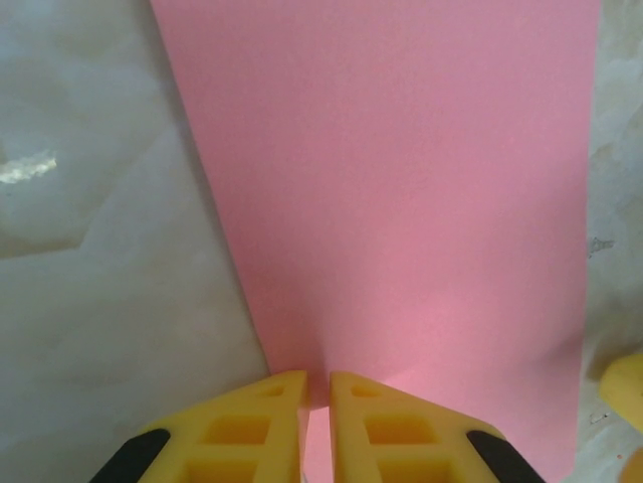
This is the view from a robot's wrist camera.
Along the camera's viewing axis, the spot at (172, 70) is 6.5 cm out.
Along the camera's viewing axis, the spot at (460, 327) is 10.8 cm out.
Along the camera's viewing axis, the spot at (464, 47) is 8.3 cm out.
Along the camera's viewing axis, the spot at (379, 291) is 9.4 cm out.
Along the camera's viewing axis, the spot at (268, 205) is 7.7 cm out.
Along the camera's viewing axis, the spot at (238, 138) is 7.1 cm out.
